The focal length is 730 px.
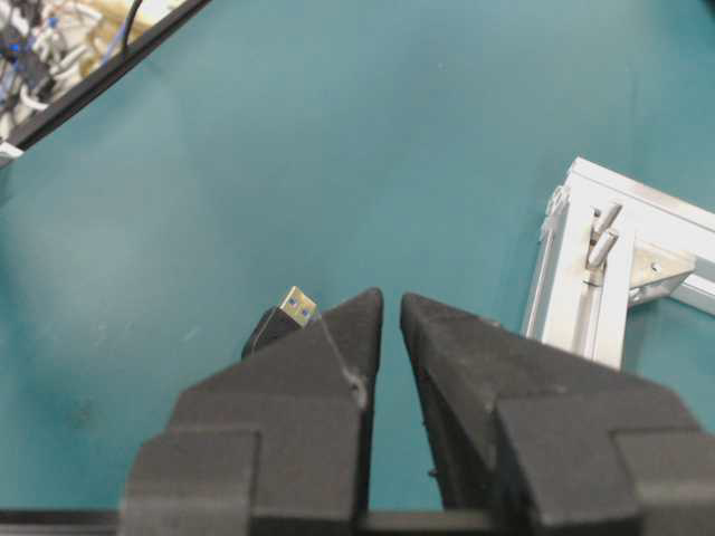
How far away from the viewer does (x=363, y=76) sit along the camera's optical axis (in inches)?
14.31

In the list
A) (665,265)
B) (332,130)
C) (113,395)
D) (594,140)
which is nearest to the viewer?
(113,395)

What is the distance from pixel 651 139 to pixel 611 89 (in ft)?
0.133

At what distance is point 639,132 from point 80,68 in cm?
28.1

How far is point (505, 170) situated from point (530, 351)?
0.259 metres

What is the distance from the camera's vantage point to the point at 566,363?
0.089 meters

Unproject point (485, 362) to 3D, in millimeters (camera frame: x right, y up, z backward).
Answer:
(17, -11, -92)

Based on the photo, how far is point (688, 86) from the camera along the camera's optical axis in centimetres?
42.8

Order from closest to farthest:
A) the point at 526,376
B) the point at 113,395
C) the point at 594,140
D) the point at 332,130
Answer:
1. the point at 526,376
2. the point at 113,395
3. the point at 332,130
4. the point at 594,140

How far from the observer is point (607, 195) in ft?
0.995

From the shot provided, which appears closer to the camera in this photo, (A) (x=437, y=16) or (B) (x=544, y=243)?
(B) (x=544, y=243)

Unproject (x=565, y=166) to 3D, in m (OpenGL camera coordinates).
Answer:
(0.104, 0.054, -0.354)

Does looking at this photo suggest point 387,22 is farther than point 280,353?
Yes

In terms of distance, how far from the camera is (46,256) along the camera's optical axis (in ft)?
0.839

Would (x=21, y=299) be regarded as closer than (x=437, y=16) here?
Yes

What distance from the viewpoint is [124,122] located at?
12.00 inches

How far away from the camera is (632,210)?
0.989ft

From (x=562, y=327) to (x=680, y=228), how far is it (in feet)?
0.278

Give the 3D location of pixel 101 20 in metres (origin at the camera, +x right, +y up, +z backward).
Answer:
(-0.119, 0.121, -0.342)

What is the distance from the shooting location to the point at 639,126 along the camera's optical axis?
0.390m

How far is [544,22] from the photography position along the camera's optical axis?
0.438 meters

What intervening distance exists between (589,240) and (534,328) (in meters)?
0.046

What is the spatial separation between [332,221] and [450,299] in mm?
58
